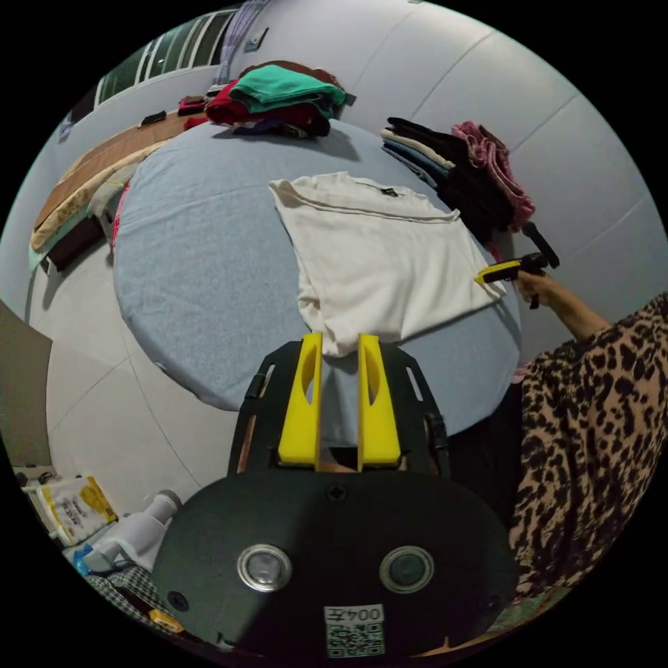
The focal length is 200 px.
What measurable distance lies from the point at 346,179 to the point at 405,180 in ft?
0.975

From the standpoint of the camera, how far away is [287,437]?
6.6cm

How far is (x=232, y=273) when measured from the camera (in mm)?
198

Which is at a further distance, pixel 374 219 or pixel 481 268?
pixel 481 268

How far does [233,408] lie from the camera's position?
163mm

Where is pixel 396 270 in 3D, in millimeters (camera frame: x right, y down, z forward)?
(93, -107, 280)

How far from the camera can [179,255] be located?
0.587 feet

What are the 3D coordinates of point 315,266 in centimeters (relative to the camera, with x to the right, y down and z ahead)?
(-2.5, -8.9, 22.6)

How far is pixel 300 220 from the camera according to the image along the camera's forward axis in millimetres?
244

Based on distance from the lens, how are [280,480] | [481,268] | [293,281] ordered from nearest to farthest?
[280,480], [293,281], [481,268]

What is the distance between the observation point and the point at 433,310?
0.284 meters

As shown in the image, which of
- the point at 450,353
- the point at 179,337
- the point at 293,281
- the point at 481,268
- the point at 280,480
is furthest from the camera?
the point at 481,268

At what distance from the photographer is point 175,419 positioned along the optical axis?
2.241 ft

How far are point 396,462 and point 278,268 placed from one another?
0.740 ft

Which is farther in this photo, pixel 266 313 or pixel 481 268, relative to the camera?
pixel 481 268

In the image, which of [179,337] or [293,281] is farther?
[293,281]

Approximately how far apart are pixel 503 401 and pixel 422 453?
41.9 cm

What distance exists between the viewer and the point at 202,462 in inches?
26.73

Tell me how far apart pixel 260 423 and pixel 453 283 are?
405 millimetres

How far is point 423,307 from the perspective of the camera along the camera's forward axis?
277mm

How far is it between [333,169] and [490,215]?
0.549 metres

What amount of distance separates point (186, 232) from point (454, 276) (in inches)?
18.54

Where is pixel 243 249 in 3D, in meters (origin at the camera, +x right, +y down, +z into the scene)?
(-0.114, -0.113, 0.212)
